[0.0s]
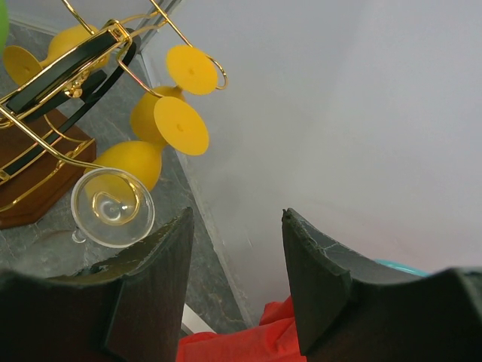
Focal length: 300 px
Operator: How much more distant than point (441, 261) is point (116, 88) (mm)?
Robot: 230 millimeters
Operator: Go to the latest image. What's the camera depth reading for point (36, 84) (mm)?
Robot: 224 millimeters
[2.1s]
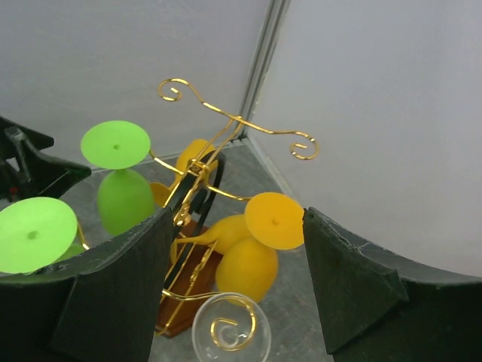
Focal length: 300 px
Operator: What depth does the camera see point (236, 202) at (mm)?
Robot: 688 millimeters
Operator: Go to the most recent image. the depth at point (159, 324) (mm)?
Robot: 460 millimeters
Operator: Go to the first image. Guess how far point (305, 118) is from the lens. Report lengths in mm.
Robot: 528 millimeters
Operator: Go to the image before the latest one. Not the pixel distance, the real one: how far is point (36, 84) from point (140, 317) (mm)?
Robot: 232 millimeters
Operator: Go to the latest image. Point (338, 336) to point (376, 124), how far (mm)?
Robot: 477 millimeters
